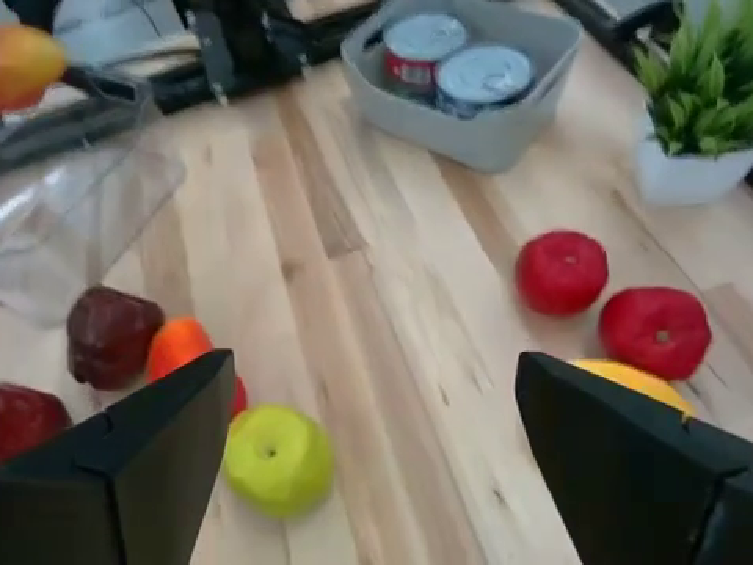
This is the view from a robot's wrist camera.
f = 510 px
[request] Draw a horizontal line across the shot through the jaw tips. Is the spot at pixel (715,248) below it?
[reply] No.
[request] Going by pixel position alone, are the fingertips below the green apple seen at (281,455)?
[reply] No.
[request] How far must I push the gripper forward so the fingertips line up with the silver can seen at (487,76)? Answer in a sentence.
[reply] The fingertips would draw even with the silver can seen at (487,76) after a forward move of 39.0cm.
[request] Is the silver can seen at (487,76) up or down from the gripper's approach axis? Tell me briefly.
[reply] The gripper should go up.
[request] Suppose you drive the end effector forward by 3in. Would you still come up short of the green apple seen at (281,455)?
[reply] yes
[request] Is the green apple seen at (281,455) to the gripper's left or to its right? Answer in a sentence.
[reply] For alignment with the green apple seen at (281,455), the direction of travel is left.
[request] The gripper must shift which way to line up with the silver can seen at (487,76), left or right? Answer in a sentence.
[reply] To center on the silver can seen at (487,76), the arm must translate right.
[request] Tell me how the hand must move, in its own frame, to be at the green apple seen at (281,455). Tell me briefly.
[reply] It's 4.1cm to the left, 15.5cm down and 16.3cm forward.
